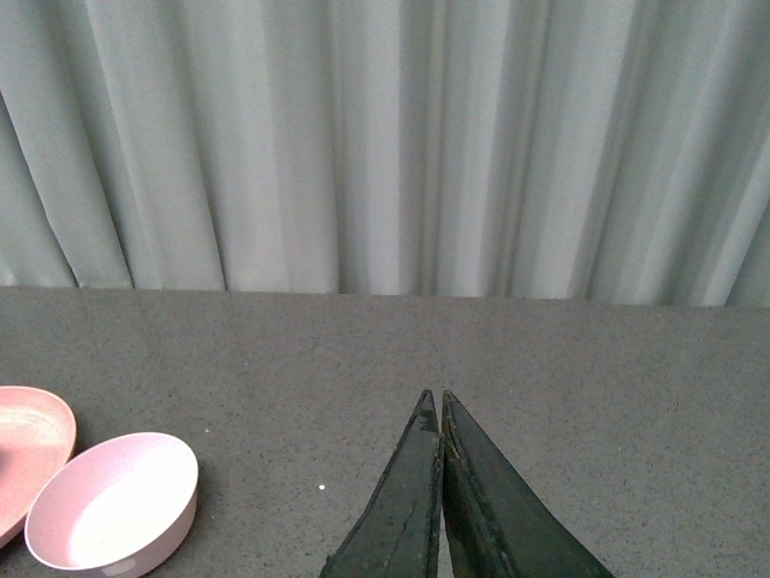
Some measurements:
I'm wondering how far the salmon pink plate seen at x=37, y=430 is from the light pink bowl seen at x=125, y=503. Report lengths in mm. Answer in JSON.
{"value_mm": 157}
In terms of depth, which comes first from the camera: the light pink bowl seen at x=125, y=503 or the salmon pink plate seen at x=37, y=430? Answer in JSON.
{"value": "light pink bowl"}
